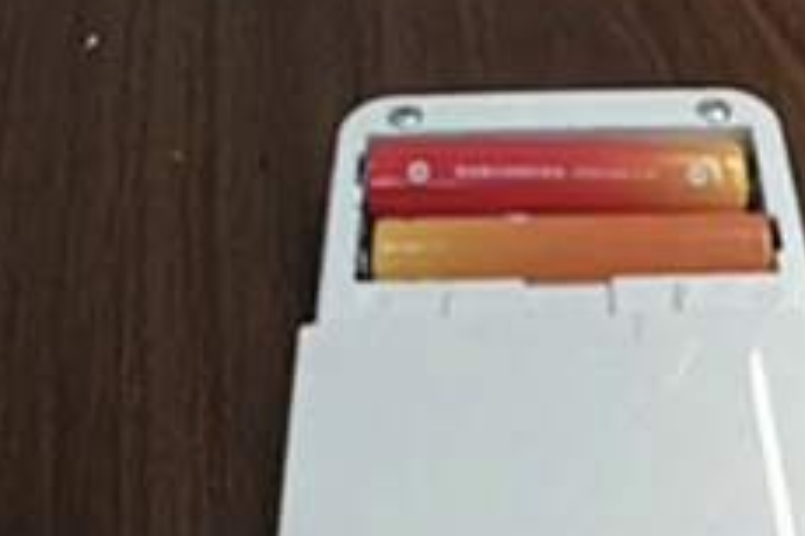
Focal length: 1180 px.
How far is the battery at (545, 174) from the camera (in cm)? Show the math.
Physical size ~ 4.2 cm
Edge pixels: (368, 176), (746, 172)
Size in the image = sqrt((746 - 368)**2 + (176 - 172)**2) = 378 px
Depth = focal length * physical size / size in the image = 1180 * 4.2 / 378 = 13.1 cm
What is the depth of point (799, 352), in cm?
11.0
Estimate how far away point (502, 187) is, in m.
0.128
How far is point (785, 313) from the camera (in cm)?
11.3
